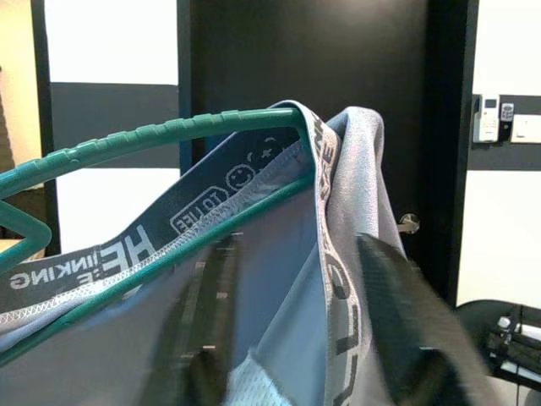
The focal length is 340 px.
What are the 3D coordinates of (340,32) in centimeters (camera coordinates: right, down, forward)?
(21.6, -49.7, 102.8)

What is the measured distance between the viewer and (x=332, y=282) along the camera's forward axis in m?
0.10

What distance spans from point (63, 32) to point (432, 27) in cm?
105.2

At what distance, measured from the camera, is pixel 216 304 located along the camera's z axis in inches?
3.03

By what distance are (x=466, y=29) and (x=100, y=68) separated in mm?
1001

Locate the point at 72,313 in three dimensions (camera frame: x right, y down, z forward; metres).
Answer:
(-0.088, 0.052, 0.151)

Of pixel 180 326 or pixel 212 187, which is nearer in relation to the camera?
pixel 180 326

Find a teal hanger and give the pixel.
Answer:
[151, 139]

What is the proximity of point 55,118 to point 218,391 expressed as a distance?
1043 mm

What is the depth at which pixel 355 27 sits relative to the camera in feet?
3.38

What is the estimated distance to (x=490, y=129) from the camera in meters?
0.96

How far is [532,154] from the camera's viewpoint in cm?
99.8

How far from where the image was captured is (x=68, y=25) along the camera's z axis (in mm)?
887

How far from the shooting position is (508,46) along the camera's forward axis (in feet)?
3.20

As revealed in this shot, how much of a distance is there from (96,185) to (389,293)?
0.98 m

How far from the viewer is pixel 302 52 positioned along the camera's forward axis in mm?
1019

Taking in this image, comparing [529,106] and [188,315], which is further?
[529,106]

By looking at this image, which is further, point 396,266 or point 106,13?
point 106,13
